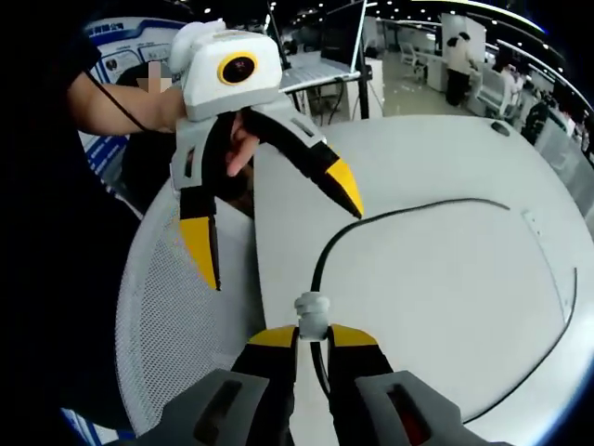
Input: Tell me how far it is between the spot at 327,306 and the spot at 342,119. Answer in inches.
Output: 87.3 inches
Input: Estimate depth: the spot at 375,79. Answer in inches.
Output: 53.0 inches
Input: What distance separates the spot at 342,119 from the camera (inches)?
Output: 74.3 inches
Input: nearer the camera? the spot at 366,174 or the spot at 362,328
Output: the spot at 362,328
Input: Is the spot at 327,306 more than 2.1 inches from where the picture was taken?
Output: yes
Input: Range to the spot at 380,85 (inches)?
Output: 56.0 inches
